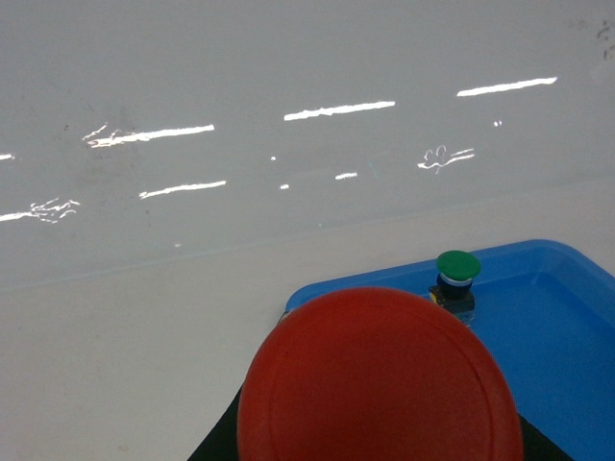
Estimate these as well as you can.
What's the depth to the point at (23, 341), in mm? Return JSON.

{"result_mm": 412}

Depth of the point at (419, 239) minus depth of the point at (329, 337), in mm? Return JSON.

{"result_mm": 449}

The point at (329, 337) from the point at (120, 62), distance, in mm? Return JSON.

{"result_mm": 522}

Given the point at (31, 399) and the point at (161, 210), return the one closer to the camera. Return JSON.

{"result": "point at (31, 399)"}

In this picture, how far from the camera is the point at (130, 289), in mm? Return JSON.

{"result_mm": 471}

Estimate how far from the lens the point at (120, 62) is. (Unit: mm) Return JSON.

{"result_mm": 471}

